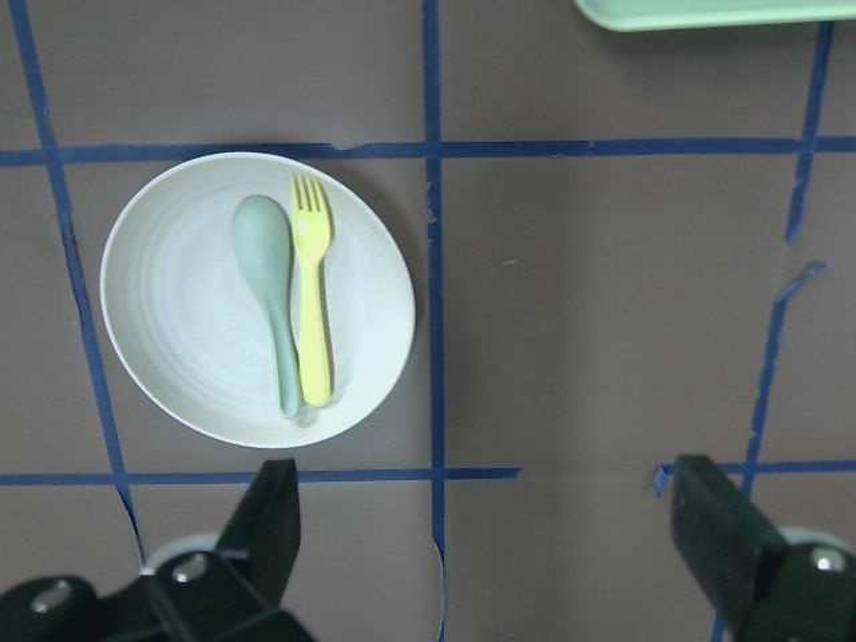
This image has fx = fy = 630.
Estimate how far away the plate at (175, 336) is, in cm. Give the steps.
Physical size ≈ 20.2 cm
Opposite edges: (113, 228), (401, 373)
Size in pixels = √((401 − 113)² + (373 − 228)²) = 322 px
Depth = focal length × physical size ÷ size in pixels = 630 × 20.2 ÷ 322 = 39.5 cm
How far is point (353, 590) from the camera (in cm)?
50.8
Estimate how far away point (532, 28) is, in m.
0.372
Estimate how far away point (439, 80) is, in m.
0.381
